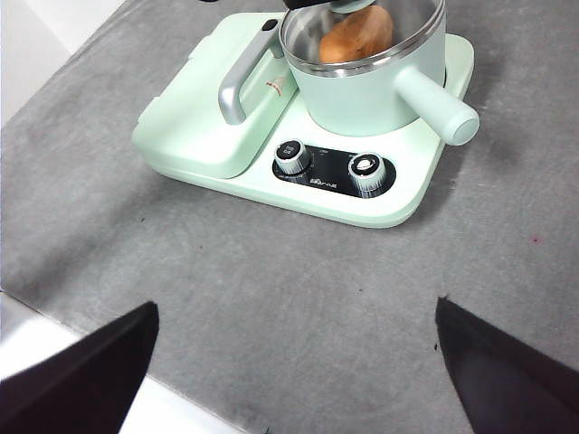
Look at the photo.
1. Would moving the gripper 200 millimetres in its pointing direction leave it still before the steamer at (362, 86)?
Yes
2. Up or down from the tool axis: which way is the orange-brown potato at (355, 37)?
up
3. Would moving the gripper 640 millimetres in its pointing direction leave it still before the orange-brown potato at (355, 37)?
No
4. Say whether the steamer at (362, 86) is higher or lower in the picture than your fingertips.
Higher
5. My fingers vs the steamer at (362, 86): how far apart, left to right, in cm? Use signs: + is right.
5.8
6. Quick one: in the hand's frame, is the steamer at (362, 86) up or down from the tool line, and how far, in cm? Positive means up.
4.8
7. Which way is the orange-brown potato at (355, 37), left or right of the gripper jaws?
right
